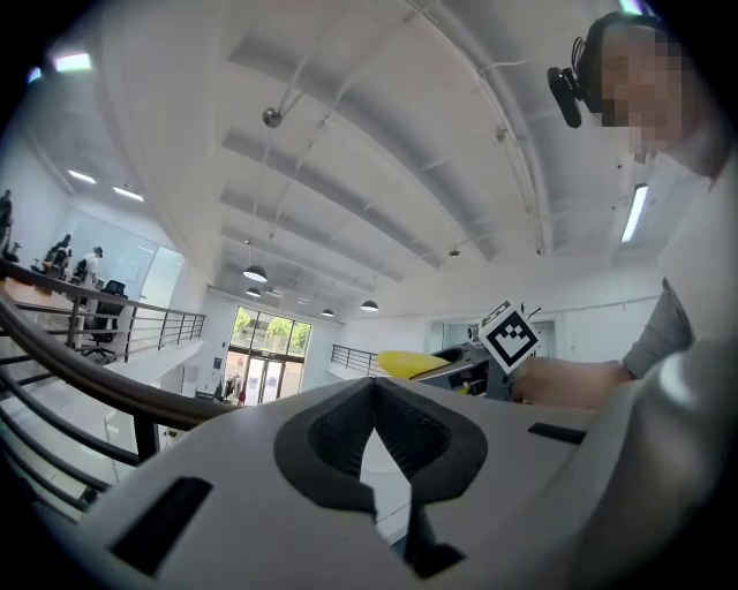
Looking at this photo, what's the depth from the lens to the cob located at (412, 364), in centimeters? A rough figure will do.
26cm.
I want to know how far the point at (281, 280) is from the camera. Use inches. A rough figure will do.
234in.
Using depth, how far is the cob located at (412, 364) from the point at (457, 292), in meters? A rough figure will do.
4.69m.
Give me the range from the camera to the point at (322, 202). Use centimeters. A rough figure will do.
320cm.
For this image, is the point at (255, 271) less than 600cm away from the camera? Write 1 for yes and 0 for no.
1
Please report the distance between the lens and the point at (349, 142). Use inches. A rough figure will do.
79in.
